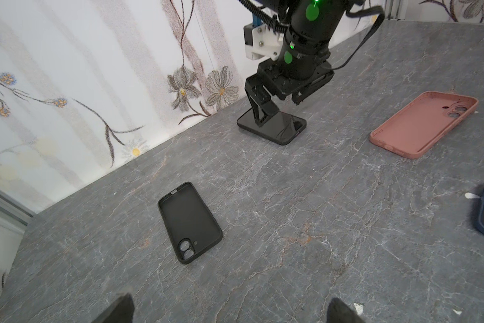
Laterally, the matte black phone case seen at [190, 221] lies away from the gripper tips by 6.1 cm to the left.
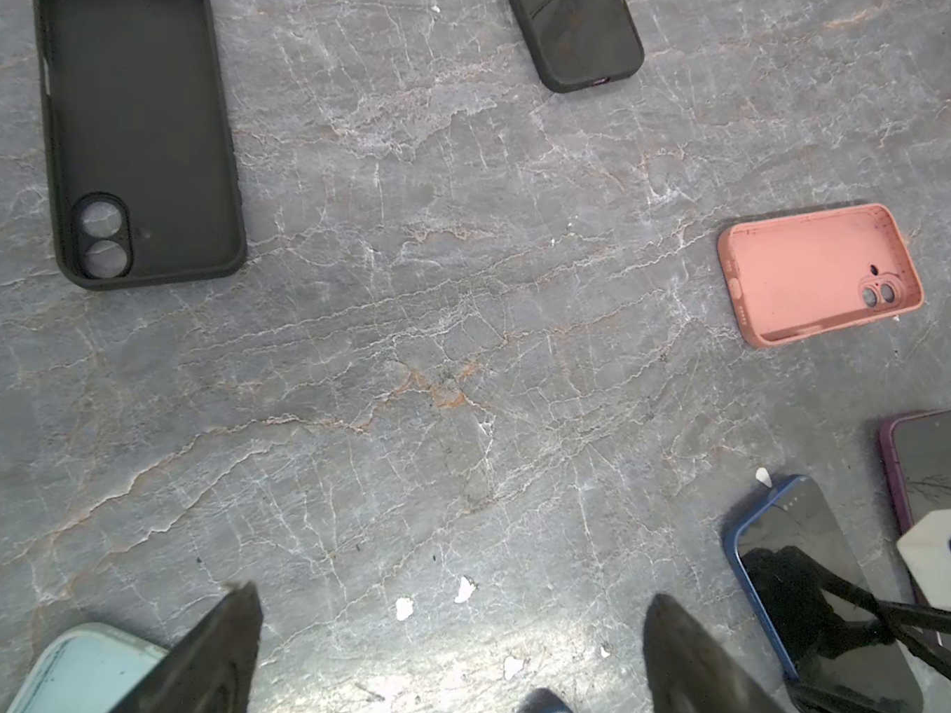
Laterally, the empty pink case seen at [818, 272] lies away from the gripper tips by 25.0 cm to the right.
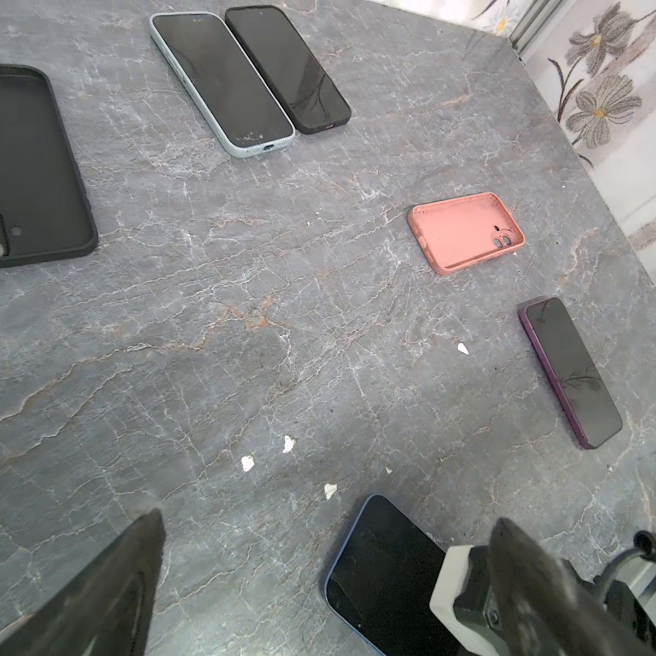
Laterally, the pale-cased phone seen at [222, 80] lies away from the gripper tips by 9.1 cm to the left.
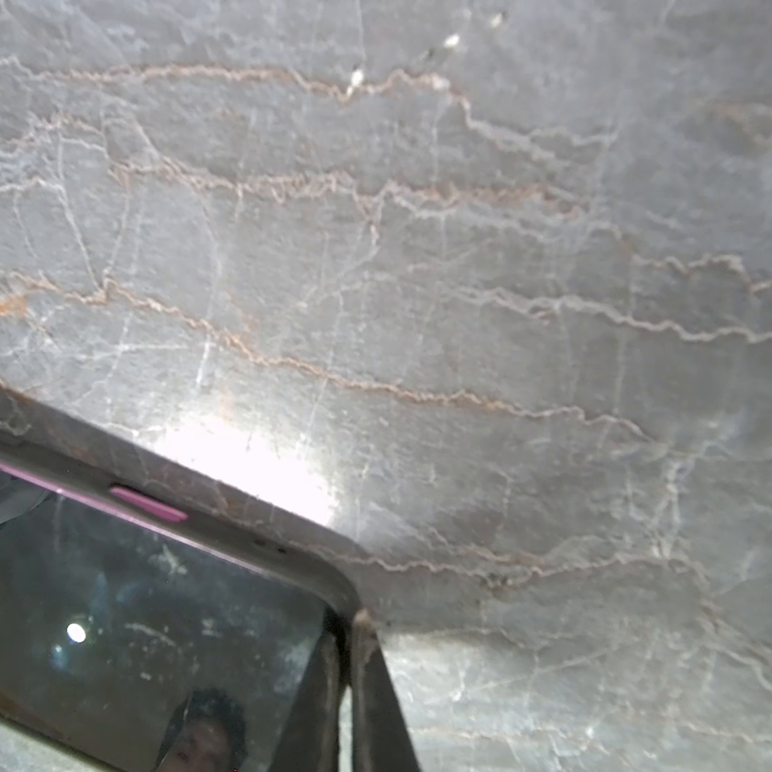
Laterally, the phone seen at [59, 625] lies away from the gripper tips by 6.9 cm to the left.
